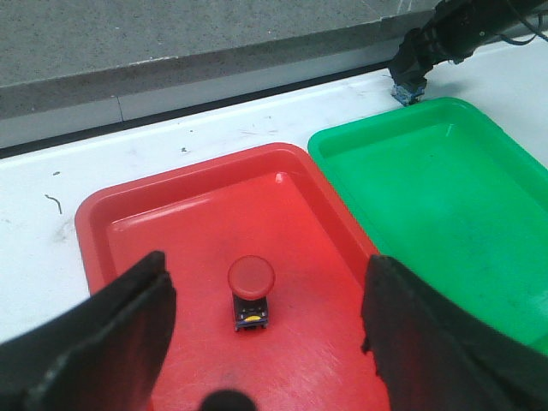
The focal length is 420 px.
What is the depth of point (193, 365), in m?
0.36
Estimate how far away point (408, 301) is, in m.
0.09
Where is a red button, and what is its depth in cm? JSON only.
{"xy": [252, 276], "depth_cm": 33.8}
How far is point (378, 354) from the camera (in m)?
0.11
